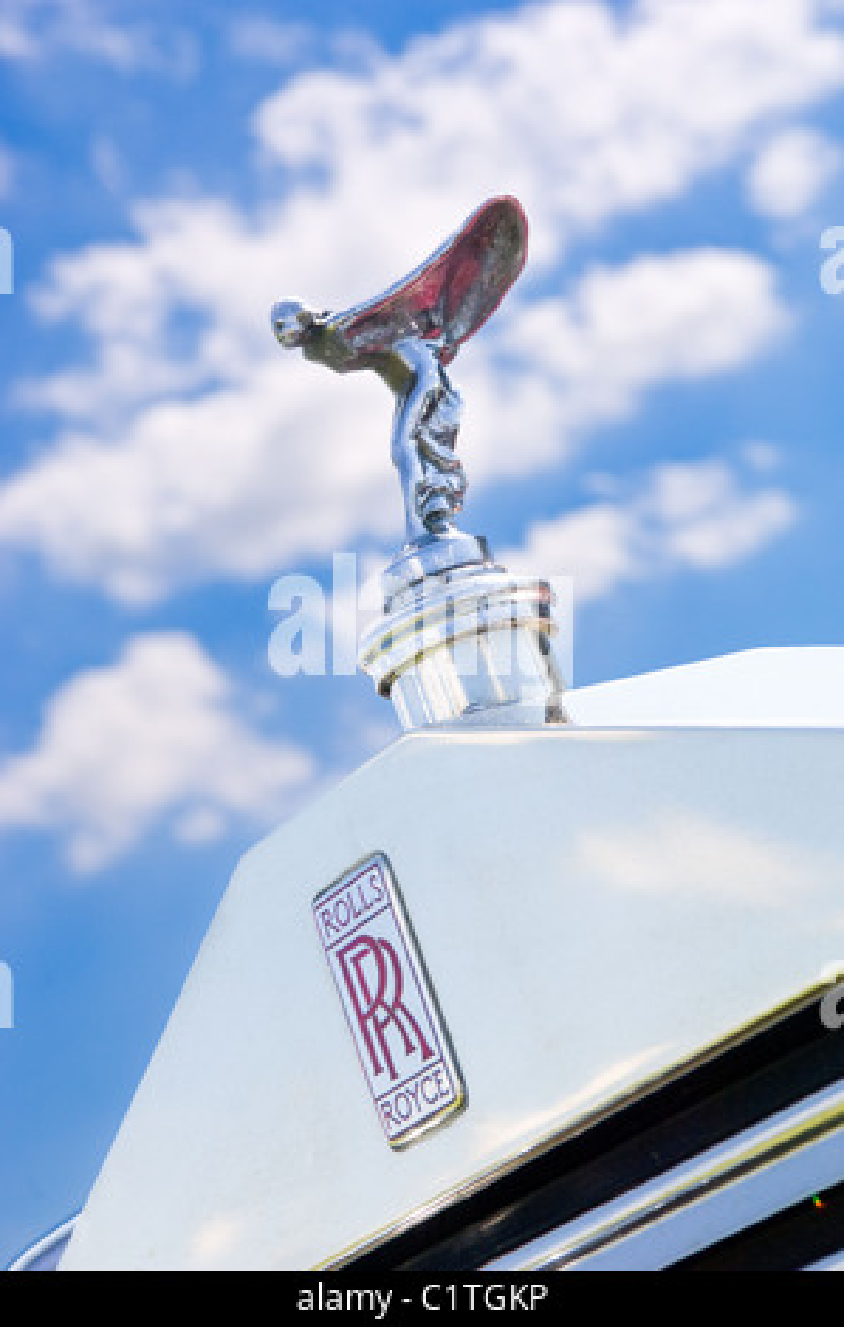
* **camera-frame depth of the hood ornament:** 79 centimetres
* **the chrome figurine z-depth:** 83 centimetres
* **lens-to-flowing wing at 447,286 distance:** 82 centimetres
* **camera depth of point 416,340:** 83 centimetres
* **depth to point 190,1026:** 75 centimetres
